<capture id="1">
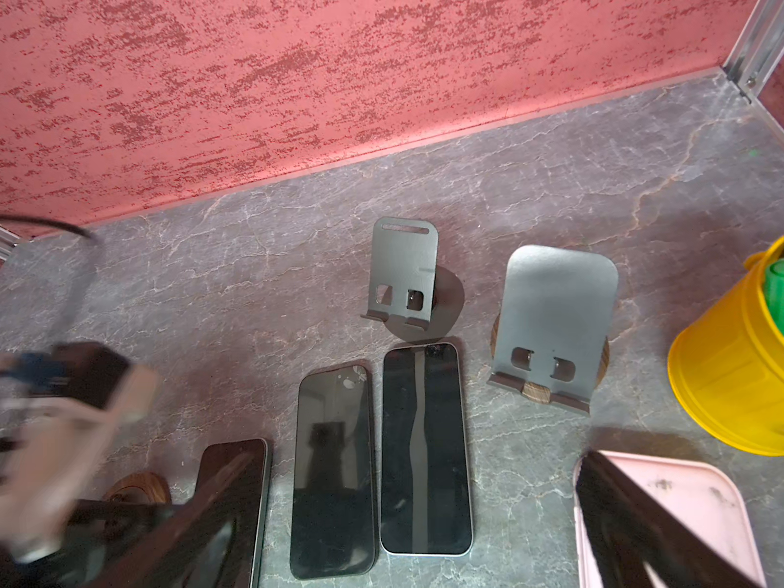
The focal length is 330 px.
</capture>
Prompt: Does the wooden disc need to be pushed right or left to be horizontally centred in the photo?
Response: left

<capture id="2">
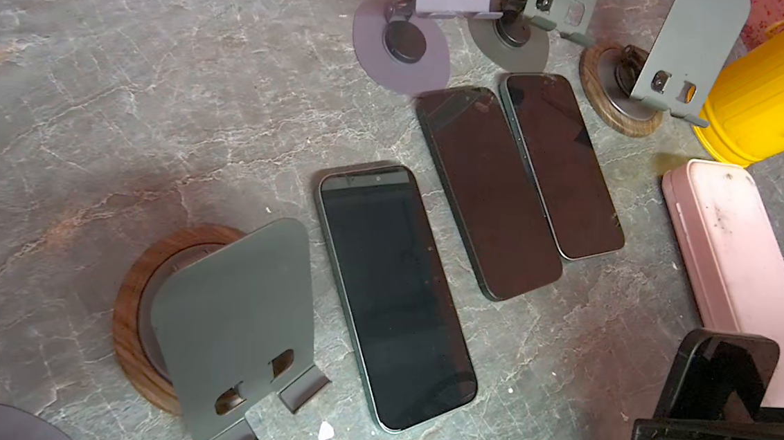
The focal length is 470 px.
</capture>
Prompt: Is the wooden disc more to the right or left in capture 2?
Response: left

